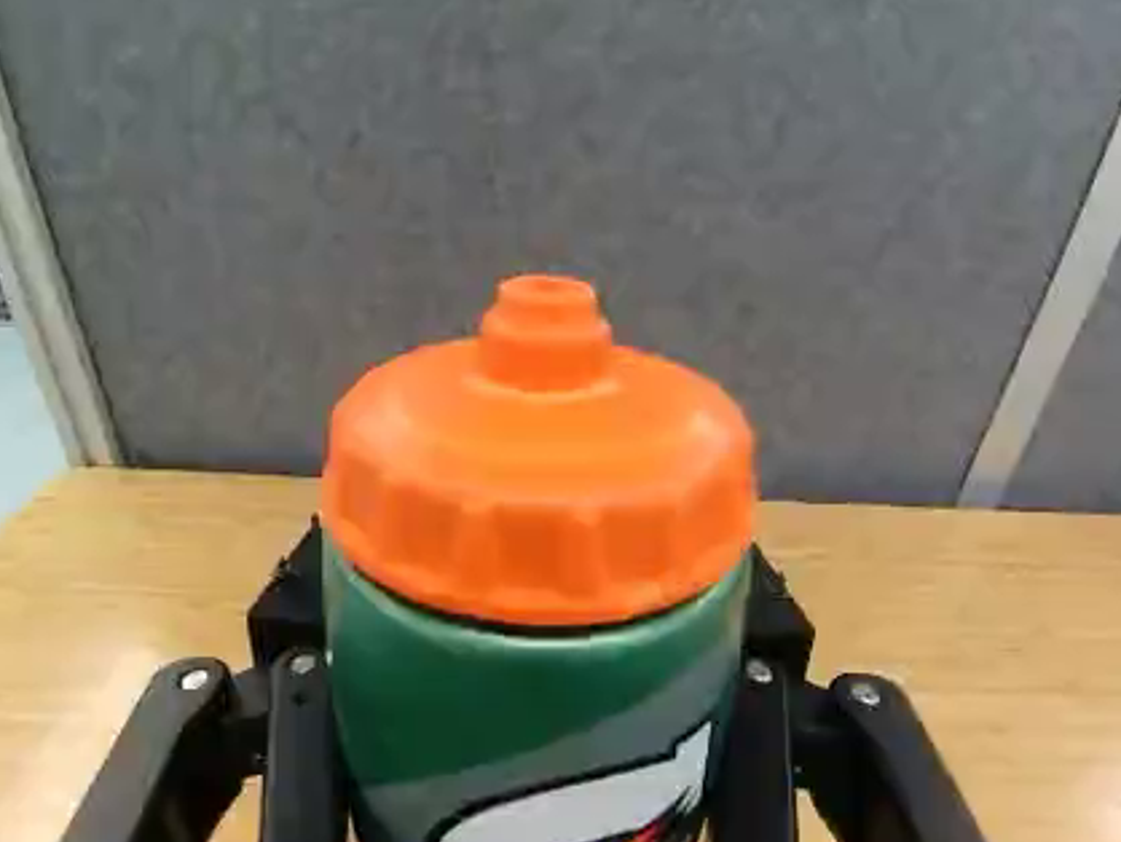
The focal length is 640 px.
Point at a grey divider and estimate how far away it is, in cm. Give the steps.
Pixel: (317, 111)
Endpoints: (31, 163), (1073, 213)
Apparent span = √((1073 - 31)² + (213 - 163)²) = 1043 px
Real span ≈ 80.6 cm
Depth = focal length × real span / apparent span = 640 × 80.6 / 1043 = 49.5 cm
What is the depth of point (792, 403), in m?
0.57
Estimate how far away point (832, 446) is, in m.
0.59
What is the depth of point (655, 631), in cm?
8.0
